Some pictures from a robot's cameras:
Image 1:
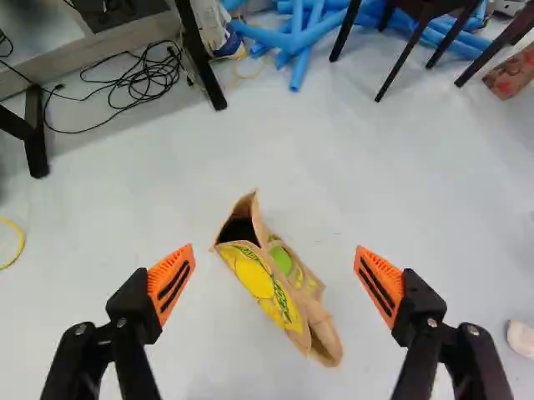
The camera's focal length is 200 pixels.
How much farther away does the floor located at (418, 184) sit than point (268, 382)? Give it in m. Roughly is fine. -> 0.22 m
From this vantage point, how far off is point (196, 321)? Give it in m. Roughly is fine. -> 0.74 m
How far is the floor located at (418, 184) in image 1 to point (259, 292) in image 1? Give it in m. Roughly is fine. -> 0.85 m
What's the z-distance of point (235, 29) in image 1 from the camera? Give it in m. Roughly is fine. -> 1.04 m
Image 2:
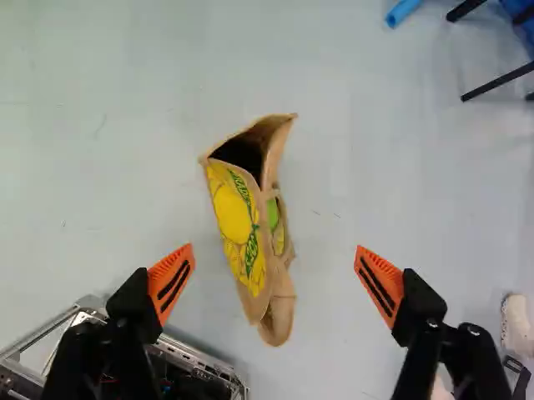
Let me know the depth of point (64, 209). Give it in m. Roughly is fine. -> 0.59 m
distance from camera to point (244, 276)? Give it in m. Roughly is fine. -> 0.56 m
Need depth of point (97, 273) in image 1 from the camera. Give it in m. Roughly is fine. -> 0.78 m
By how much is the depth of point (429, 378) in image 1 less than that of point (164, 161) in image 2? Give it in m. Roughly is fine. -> 0.56 m
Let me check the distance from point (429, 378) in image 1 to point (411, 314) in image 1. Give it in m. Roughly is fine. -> 0.03 m
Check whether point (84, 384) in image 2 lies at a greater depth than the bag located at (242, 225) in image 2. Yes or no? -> no
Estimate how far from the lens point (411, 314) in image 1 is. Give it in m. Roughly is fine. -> 0.11 m
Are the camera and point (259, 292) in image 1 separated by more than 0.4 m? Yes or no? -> yes
